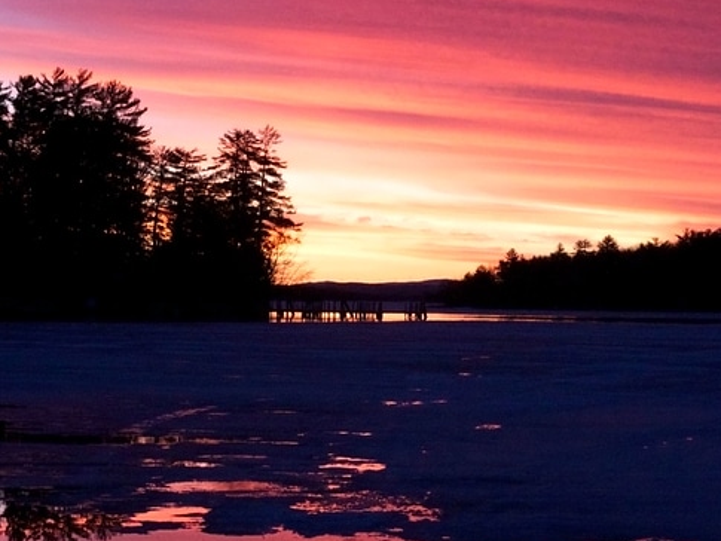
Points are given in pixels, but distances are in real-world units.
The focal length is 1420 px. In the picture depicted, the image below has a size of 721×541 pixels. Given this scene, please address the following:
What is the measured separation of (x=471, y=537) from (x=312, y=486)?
2.47 meters

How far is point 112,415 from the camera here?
18.2 m

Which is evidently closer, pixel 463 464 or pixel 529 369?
pixel 463 464

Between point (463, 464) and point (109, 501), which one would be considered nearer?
point (109, 501)

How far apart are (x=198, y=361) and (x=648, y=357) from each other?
1096cm

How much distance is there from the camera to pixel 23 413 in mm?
18376

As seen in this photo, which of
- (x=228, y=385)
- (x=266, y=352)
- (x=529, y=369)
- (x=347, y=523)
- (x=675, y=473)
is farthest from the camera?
(x=266, y=352)

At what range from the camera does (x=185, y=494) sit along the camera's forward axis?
11629 millimetres

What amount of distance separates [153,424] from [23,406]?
3034mm

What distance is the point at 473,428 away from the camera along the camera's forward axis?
55.0 feet

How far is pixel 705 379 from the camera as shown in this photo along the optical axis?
84.7ft

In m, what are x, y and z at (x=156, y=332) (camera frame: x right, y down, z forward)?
(-7.10, 2.16, 49.19)

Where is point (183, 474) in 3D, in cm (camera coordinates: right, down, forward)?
(-159, 184, 1276)

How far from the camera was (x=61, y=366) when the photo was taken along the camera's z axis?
1090 inches

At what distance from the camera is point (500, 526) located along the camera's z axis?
10258 mm

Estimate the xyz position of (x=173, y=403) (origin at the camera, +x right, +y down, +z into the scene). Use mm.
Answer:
(-2657, 1887, 20067)

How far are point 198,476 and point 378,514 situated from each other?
2.51 m

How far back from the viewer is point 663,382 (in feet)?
81.2

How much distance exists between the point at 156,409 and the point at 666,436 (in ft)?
22.7

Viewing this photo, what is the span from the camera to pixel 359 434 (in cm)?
1631

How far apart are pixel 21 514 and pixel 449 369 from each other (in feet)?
61.3

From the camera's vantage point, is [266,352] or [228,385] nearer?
[228,385]

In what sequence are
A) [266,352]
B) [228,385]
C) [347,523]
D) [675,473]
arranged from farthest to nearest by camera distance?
[266,352], [228,385], [675,473], [347,523]
